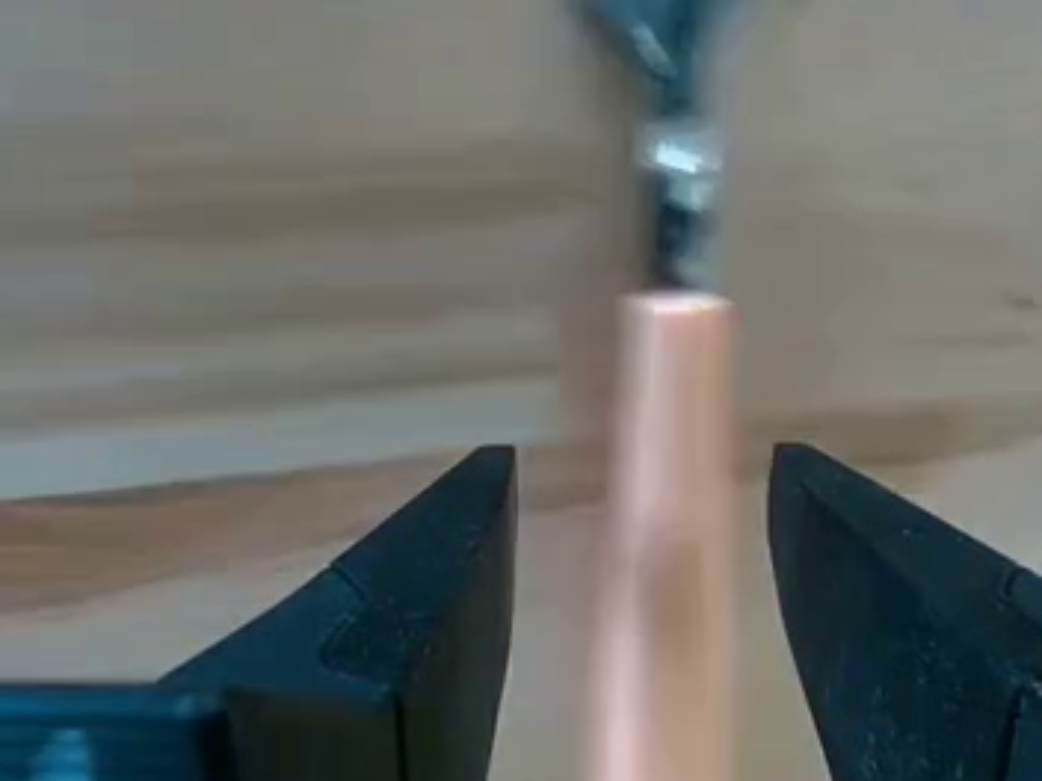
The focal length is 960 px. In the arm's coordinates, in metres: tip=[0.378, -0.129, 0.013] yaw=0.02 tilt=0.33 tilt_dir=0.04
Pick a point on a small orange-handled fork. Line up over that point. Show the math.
Small orange-handled fork: pixel (655, 288)
Going straight down, the gripper lands at: (581, 407)
Offset right in the picture ≈ 0.009 m
Offset up in the picture ≈ 0.016 m
Picture right, in the arm's axes = (cos(yaw), sin(yaw)) = (cos(0.02), sin(0.02)) = (1.000, 0.020)
Picture up, in the arm's axes = (-sin(yaw), cos(yaw)) = (-0.020, 1.000)
Move = offset right × picture right + offset up × picture up = 0.009 × (1.000, 0.020) + 0.016 × (-0.020, 1.000) = (0.009, 0.016) m
Goal = tip + move = (0.378, -0.129) + (0.009, 0.016) = (0.387, -0.113) m
Length of the move = √(0.009² + 0.016²) = 0.018 m
Already lined up (within 0.02 m)? 0.018 < 0.02, so yes
